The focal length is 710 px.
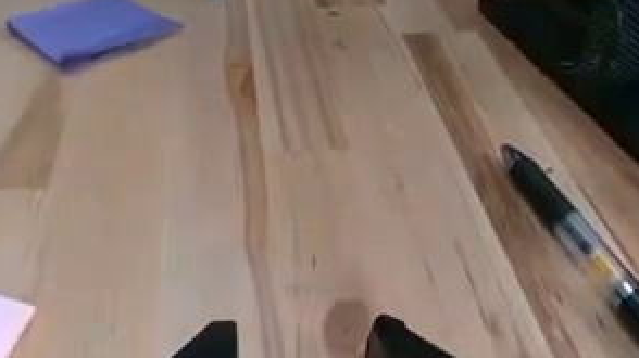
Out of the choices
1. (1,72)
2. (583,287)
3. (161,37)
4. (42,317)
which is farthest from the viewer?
(161,37)

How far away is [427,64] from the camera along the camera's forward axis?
390 mm

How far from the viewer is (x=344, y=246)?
0.271m

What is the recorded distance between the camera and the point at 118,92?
35.6 cm

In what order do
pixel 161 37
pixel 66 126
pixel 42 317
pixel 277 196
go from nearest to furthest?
1. pixel 42 317
2. pixel 277 196
3. pixel 66 126
4. pixel 161 37

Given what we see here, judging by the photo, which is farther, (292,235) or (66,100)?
(66,100)

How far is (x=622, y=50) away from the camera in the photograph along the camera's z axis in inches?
14.09

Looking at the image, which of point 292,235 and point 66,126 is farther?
point 66,126

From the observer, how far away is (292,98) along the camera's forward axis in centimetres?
35.6

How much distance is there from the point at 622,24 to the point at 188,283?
0.783 feet

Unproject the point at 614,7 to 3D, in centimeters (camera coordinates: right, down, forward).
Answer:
(13.3, -7.8, 34.2)

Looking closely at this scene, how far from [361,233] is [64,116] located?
0.161 m

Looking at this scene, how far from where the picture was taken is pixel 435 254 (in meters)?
0.270

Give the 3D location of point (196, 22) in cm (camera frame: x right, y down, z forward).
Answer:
(-7.4, -9.3, 42.2)

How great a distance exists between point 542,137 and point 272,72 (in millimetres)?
138

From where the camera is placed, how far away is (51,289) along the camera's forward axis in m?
0.245

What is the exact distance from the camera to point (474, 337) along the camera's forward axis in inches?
9.40

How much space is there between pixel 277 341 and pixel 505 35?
260mm

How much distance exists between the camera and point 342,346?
0.232 meters

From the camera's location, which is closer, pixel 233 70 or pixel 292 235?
pixel 292 235

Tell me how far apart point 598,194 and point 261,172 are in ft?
0.461

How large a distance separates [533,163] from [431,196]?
0.146ft

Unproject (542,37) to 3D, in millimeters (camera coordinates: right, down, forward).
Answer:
(116, -73, 390)
